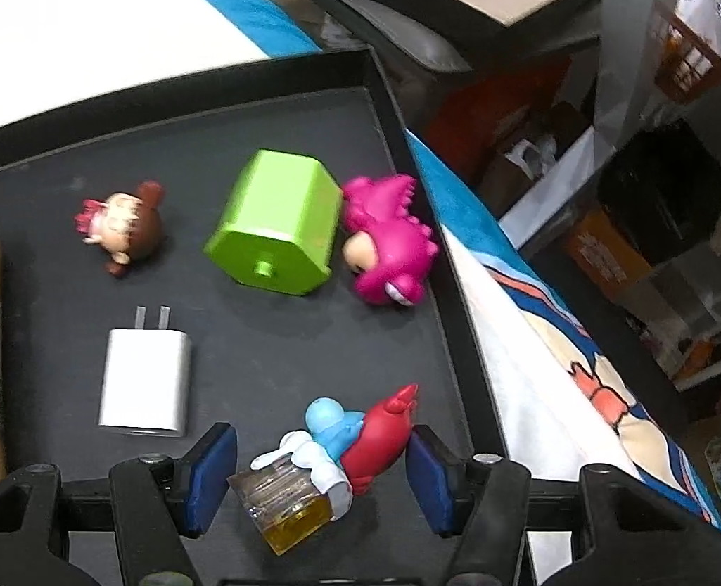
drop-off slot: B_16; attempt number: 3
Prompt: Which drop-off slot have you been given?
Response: B_16

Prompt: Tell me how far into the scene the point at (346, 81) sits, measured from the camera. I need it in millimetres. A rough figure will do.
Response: approximately 312 mm

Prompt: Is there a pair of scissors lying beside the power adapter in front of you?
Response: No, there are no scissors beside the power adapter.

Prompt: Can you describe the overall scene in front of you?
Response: You are looking down into a dark tray holding several small toys and a white plug-in adapter, with your gripper's jaws on either side of a cluster of items. The tray rests on a colorful printed cloth, and a cluttered area with boxes is visible beyond it.

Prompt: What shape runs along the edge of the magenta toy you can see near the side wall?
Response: A row of bumpy spikes

